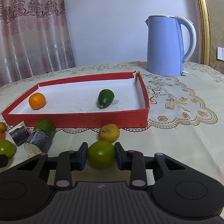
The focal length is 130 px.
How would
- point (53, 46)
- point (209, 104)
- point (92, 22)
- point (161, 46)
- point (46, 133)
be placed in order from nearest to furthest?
1. point (46, 133)
2. point (209, 104)
3. point (161, 46)
4. point (92, 22)
5. point (53, 46)

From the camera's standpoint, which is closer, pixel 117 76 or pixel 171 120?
pixel 171 120

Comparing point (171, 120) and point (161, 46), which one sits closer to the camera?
point (171, 120)

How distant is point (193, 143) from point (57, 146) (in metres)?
0.207

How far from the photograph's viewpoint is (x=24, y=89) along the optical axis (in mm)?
455

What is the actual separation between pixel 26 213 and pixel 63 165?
0.042 meters

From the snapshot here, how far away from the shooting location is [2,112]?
0.719ft

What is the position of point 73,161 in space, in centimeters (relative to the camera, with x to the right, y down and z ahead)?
(-2.8, 3.6, 8.8)

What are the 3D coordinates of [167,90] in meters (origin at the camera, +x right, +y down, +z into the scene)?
(0.143, -0.056, 0.312)

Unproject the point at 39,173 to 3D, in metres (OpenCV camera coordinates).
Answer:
(-0.040, 0.035, 0.058)

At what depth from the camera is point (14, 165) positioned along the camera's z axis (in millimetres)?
143

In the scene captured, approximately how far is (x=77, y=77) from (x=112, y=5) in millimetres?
937

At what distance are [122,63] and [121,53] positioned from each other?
20.60 inches

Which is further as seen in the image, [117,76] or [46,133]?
[117,76]

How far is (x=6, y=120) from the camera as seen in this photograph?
0.732 ft

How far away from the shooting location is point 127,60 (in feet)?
3.521

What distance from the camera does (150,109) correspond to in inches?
9.80

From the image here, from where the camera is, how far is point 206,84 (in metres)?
0.353

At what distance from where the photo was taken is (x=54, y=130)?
198 millimetres

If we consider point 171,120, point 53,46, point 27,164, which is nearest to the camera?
point 27,164

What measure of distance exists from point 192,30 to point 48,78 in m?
0.602

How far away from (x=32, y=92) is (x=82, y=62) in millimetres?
1035

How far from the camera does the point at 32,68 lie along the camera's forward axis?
0.883 m
